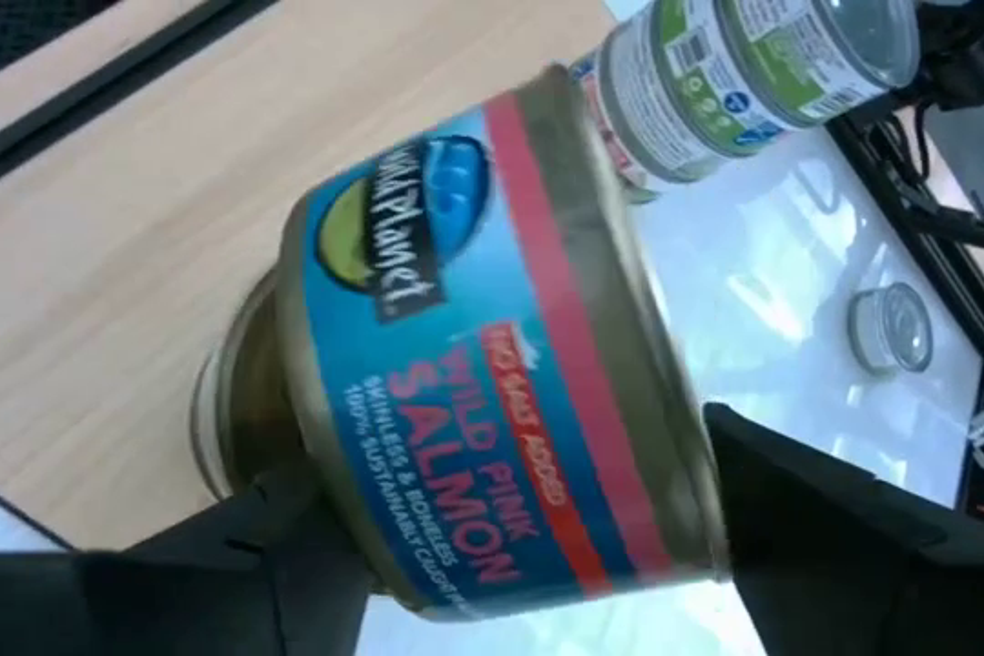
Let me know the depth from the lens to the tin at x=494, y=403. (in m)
0.069
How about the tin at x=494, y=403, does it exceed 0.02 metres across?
yep
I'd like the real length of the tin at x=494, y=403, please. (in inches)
2.8
